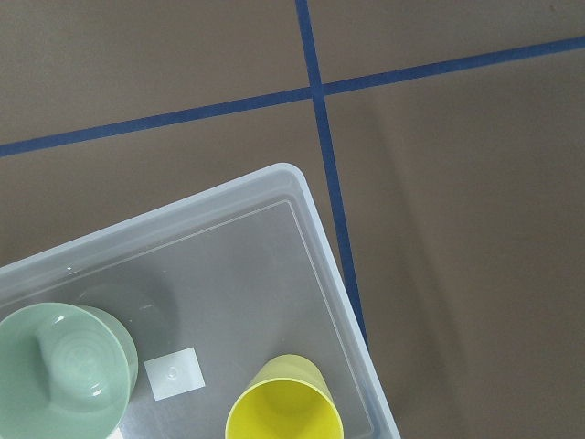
Check this for me: is the white label narrower than 3 in? Answer: yes
Someone wants to drag the yellow cup to the mint-green bowl at [65, 366]. Do they drag it right or left in the picture? Answer: left
Looking at the picture, would you say the white label is left or right of the yellow cup? Answer: left
